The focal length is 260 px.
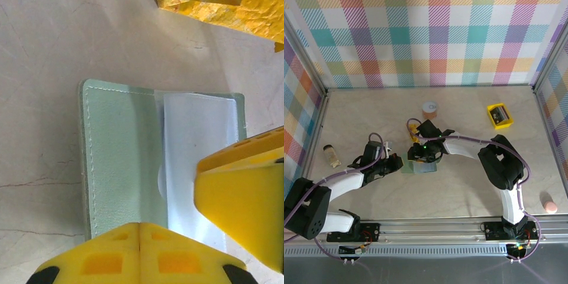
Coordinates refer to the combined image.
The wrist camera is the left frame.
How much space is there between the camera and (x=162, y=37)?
16.6cm

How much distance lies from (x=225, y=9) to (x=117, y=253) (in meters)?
0.15

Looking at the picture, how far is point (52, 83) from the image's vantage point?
0.389 feet

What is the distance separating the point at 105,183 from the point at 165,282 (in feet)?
0.27

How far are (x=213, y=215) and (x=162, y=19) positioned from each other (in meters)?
0.13

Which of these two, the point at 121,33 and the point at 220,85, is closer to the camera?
the point at 121,33

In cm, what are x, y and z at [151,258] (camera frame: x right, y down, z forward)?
(0.3, 3.0, 6.7)

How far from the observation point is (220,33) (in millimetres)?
209

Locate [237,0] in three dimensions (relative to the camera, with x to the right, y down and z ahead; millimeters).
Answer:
(43, -64, 117)

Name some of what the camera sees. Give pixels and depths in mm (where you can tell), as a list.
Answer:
- clear plastic sleeve (198, 138)
- crinkly orange-yellow snack packet (228, 0): 120 mm
- sage green panel (121, 165): 142 mm

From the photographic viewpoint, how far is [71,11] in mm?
125

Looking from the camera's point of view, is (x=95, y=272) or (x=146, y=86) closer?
(x=95, y=272)

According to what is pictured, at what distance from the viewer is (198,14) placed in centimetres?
16.4

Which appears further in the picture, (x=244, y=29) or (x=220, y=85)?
(x=220, y=85)

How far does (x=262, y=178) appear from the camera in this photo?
8.1 cm

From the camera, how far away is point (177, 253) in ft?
0.23

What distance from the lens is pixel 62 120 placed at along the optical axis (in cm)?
12.1

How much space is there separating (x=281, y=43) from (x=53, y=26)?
146mm
